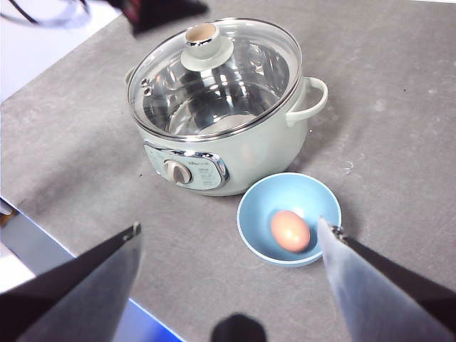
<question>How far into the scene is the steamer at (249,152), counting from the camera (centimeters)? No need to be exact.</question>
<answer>approximately 39 cm</answer>
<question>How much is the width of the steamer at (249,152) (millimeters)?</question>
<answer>approximately 229 mm</answer>
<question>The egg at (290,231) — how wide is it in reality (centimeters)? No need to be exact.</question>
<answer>approximately 5 cm</answer>
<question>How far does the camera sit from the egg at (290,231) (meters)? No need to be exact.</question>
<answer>approximately 0.38 m</answer>
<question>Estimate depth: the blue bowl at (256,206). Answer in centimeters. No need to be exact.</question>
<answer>approximately 41 cm</answer>
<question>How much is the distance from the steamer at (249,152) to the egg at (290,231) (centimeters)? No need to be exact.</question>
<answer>approximately 10 cm</answer>
